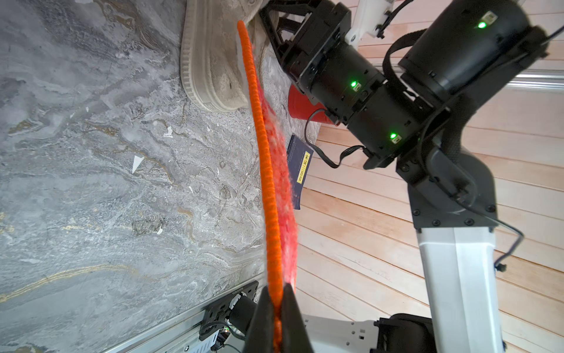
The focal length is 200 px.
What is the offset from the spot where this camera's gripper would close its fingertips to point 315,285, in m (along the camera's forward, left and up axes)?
(0.624, -0.143, -0.305)

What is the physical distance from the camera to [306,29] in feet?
0.570

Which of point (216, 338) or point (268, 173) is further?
point (216, 338)

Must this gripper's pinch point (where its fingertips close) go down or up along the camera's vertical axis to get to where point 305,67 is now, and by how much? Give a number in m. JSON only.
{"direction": "up", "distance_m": 0.144}

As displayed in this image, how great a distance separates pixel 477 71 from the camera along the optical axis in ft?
0.453

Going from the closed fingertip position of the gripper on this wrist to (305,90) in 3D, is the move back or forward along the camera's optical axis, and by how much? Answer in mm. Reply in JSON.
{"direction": "forward", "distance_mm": 106}

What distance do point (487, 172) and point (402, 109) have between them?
3.39 inches

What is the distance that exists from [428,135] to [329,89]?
93 millimetres

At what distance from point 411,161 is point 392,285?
0.615 meters

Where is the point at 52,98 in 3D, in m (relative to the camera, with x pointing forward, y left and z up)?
(0.154, 0.175, 0.061)

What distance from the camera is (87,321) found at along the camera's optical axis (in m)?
0.216

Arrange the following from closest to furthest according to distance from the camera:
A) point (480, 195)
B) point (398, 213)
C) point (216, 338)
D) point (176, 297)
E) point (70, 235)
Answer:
point (480, 195) → point (70, 235) → point (176, 297) → point (216, 338) → point (398, 213)

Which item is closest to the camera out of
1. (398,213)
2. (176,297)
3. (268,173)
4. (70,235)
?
(268,173)

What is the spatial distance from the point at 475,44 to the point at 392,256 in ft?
2.104

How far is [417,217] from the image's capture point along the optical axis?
0.181m

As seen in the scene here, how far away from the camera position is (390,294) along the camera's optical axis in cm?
62.9

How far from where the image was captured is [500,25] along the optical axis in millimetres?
122

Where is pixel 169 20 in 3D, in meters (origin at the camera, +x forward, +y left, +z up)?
(0.209, 0.114, 0.159)

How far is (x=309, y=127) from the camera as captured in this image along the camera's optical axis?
60.4 cm

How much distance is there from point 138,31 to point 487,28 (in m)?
0.278

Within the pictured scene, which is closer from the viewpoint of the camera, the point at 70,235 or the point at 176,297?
the point at 70,235

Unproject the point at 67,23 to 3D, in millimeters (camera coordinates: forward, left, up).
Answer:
(151, 160, 113)

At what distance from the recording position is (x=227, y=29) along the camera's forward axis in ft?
0.665

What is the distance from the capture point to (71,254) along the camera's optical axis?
7.44 inches

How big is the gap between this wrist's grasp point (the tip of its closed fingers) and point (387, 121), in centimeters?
16.0

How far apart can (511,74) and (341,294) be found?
70.5cm

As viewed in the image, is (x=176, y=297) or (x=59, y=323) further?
(x=176, y=297)
